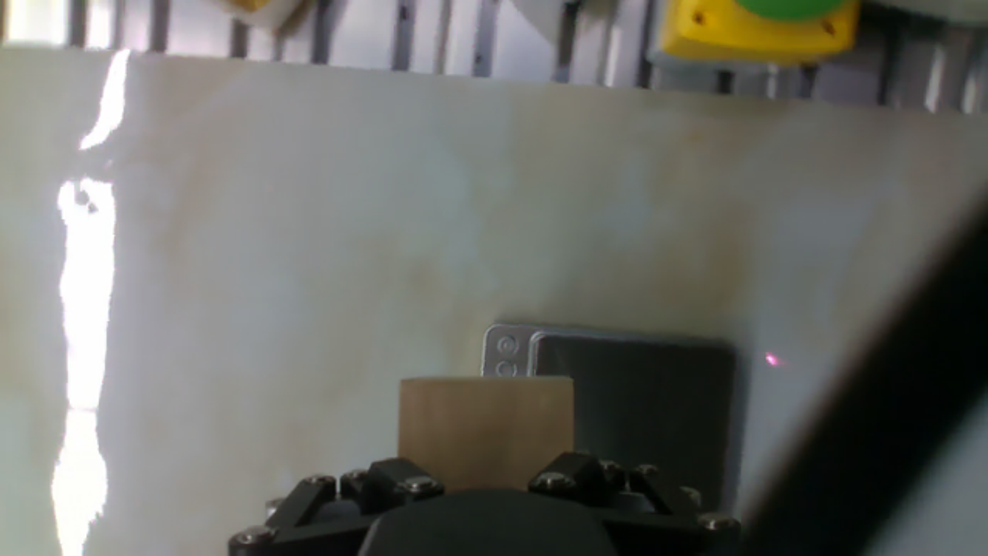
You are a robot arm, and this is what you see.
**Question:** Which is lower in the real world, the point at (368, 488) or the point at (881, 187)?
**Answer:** point at (881, 187)

